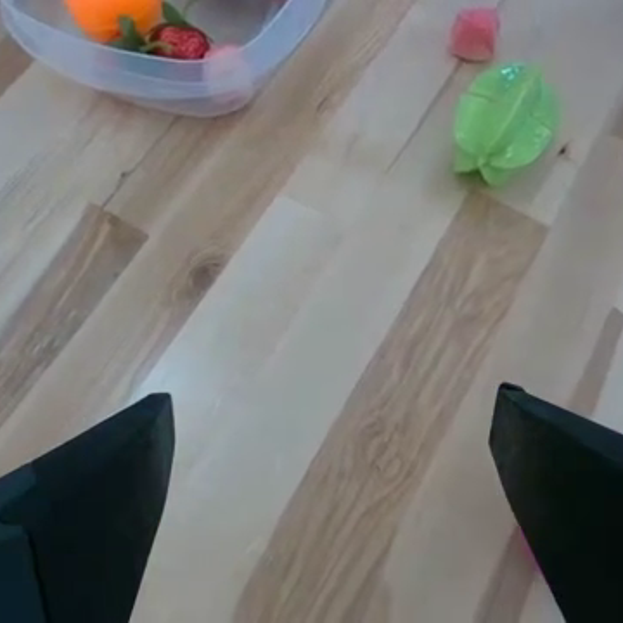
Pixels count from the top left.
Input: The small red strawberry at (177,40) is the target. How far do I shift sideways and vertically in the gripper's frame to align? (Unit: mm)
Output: left 64 mm and up 92 mm
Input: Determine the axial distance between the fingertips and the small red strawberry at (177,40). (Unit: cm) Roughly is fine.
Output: around 23 cm
